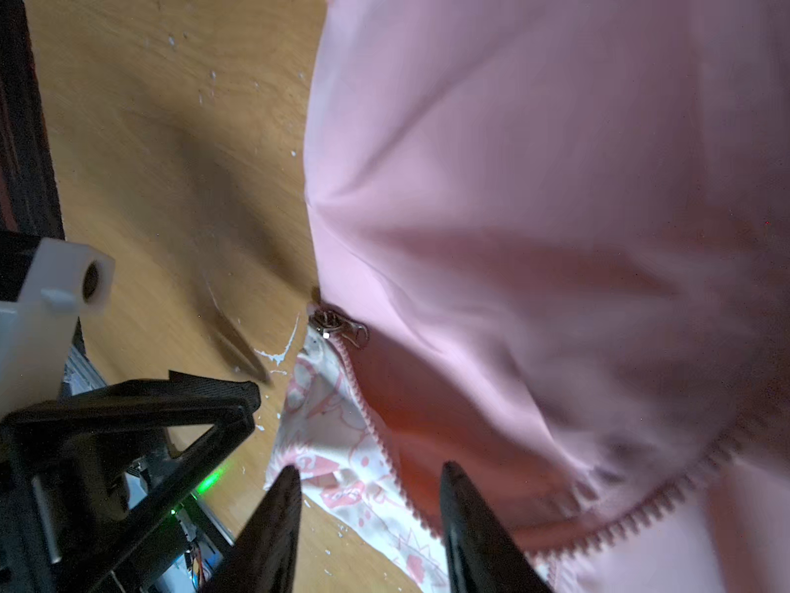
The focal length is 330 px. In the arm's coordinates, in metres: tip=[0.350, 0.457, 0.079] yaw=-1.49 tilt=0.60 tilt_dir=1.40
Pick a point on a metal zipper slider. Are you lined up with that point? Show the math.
Metal zipper slider: pixel (328, 322)
Where the gripper would land if it went straight down: (361, 482)
Gap right in the picture ≈ -0.058 m
Gap up in the picture ≈ 0.011 m
Picture right, in the arm's axes = (cos(yaw), sin(yaw)) = (cos(-1.49), sin(-1.49)) = (0.081, -0.997)
Picture up, in the arm's axes = (-sin(yaw), cos(yaw)) = (0.997, 0.081)
Move = gap right * picture right + gap up * picture up = -0.058 * (0.081, -0.997) + 0.011 * (0.997, 0.081) = (0.006, 0.059) m
Target = tip + move = (0.350, 0.457) + (0.006, 0.059) = (0.356, 0.516) m
Distance to move = sqrt(0.006^2 + 0.059^2) = 0.059 m
Lined up (within 0.02 m)? 0.059 >= 0.02, so no
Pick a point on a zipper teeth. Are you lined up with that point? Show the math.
Zipper teeth: pixel (654, 509)
Where the gripper would land if it went straight down: (361, 482)
Gap right in the picture ≈ 0.073 m
Gap up in the picture ≈ -0.012 m
Picture right, in the arm's axes = (cos(yaw), sin(yaw)) = (cos(-1.49), sin(-1.49)) = (0.081, -0.997)
Picture up, in the arm's axes = (-sin(yaw), cos(yaw)) = (0.997, 0.081)
Move = gap right * picture right + gap up * picture up = 0.073 * (0.081, -0.997) + (-0.012) * (0.997, 0.081) = (-0.006, -0.074) m
Target = tip + move = (0.350, 0.457) + (-0.006, -0.074) = (0.344, 0.383) m
Distance to move = sqrt((-0.006)^2 + (-0.074)^2) = 0.074 m
Lined up (within 0.02 m)? 0.074 >= 0.02, so no
